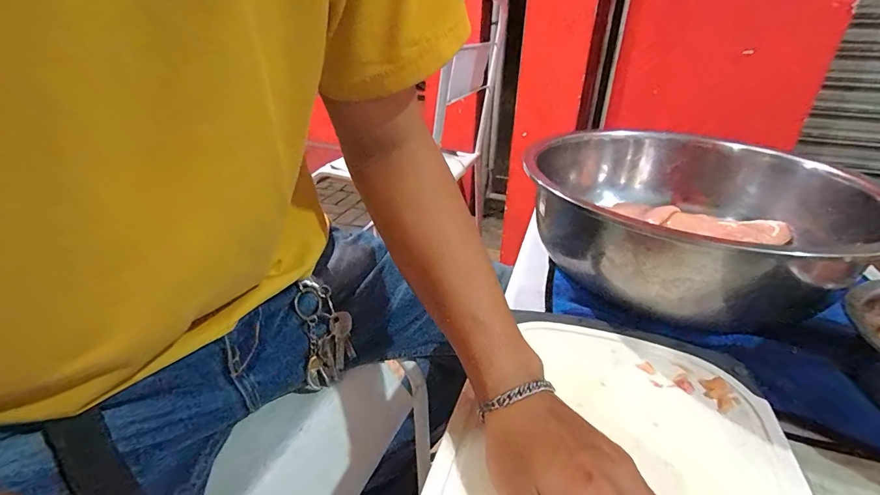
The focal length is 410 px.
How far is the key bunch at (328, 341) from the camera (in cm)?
40.0
